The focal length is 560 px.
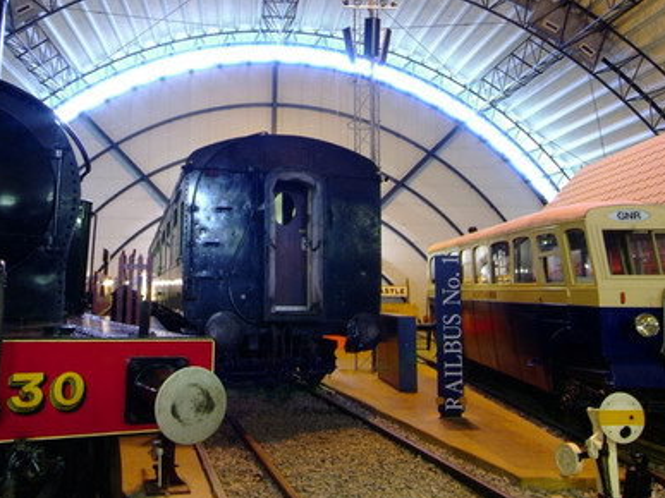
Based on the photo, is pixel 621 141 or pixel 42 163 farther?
pixel 621 141

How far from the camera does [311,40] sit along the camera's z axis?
19635 mm

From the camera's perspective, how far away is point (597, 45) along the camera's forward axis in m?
15.4

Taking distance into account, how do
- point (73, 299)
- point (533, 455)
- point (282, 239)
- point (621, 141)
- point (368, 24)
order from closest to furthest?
1. point (73, 299)
2. point (533, 455)
3. point (282, 239)
4. point (368, 24)
5. point (621, 141)

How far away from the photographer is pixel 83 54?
16.6m

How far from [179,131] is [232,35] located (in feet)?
12.5

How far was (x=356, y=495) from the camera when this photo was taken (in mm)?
4631

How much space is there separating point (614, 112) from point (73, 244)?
680 inches

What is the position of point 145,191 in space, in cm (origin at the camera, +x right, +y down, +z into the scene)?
(-670, -206, 1913)

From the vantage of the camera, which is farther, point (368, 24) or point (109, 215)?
point (109, 215)

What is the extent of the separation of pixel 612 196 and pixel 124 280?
9.47 metres

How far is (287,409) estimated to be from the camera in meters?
7.63

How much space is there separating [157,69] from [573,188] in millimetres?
13433

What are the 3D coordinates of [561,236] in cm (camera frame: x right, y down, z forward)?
(254, -18, 688)

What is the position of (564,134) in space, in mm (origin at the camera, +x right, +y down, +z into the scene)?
(7442, -3840, 19596)

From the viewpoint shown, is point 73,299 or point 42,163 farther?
point 73,299

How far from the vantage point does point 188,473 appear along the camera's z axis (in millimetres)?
4913

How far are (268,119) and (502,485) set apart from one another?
16.8 metres

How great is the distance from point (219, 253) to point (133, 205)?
13.9 metres

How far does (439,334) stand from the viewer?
23.0ft

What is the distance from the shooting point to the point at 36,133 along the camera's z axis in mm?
2875

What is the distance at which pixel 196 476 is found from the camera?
4.84 meters

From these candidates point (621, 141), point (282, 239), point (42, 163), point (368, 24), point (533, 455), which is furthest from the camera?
point (621, 141)
